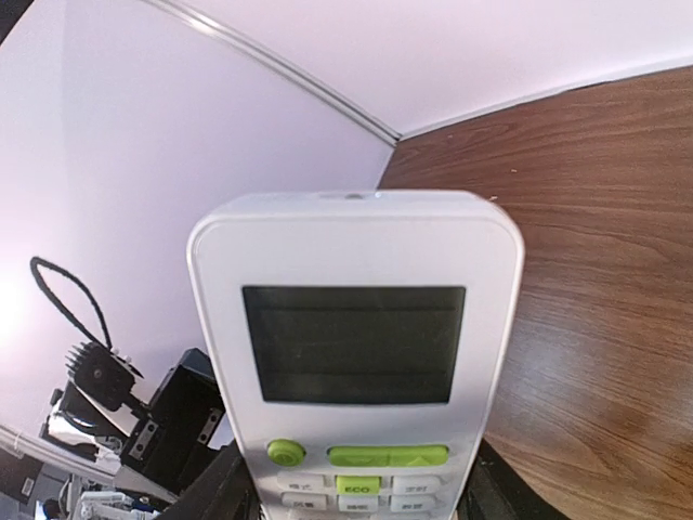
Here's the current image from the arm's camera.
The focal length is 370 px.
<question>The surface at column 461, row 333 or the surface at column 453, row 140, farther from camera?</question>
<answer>The surface at column 453, row 140.</answer>
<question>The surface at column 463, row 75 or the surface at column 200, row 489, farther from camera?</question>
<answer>The surface at column 463, row 75.</answer>
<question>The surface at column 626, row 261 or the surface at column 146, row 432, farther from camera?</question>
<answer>The surface at column 626, row 261.</answer>
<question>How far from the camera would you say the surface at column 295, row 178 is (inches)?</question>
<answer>Roughly 31.0 inches.</answer>
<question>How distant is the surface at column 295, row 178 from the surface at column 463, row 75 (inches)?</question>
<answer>Roughly 16.4 inches.</answer>
